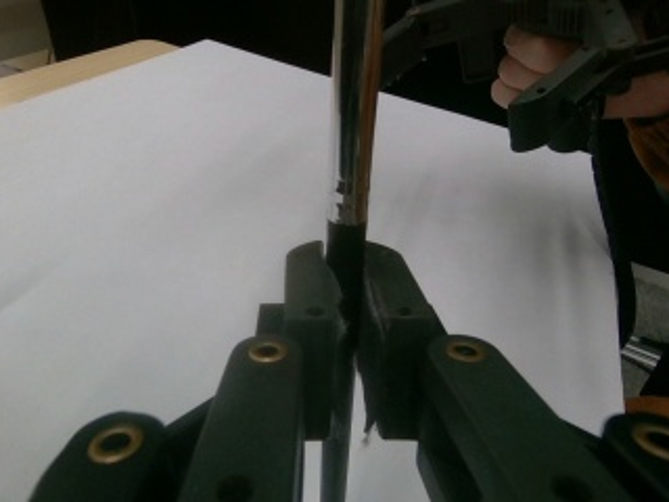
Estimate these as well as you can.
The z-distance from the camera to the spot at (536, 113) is 6.7 in.
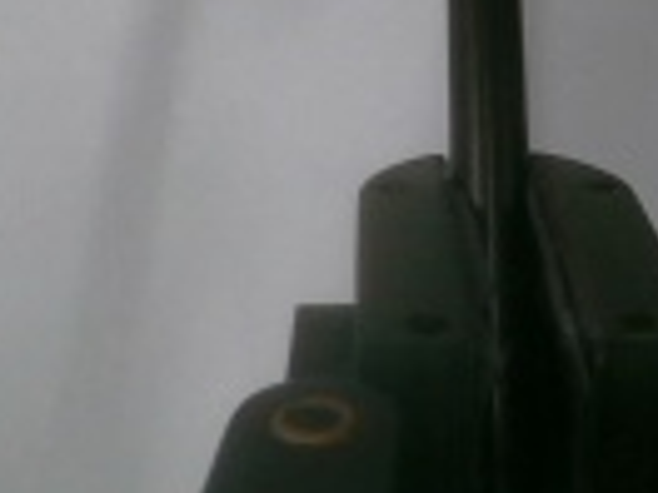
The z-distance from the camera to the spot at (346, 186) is 6.5 in.
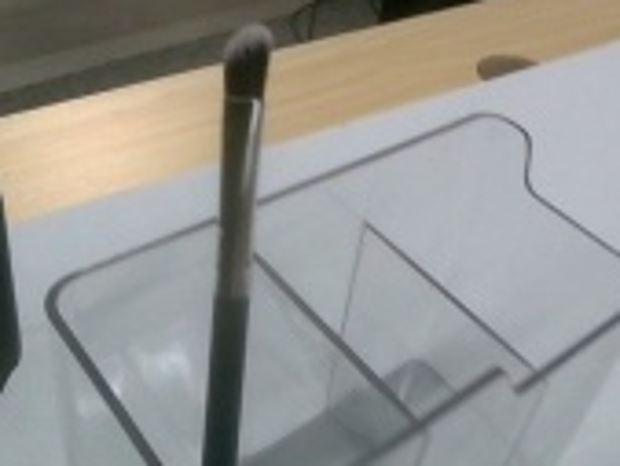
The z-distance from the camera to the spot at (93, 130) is 15.1 in.
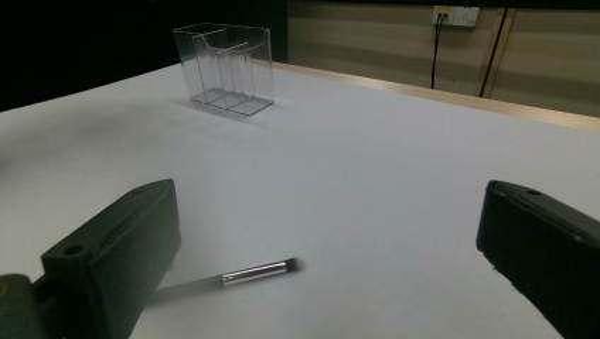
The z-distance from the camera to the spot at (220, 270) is 8.1 in.
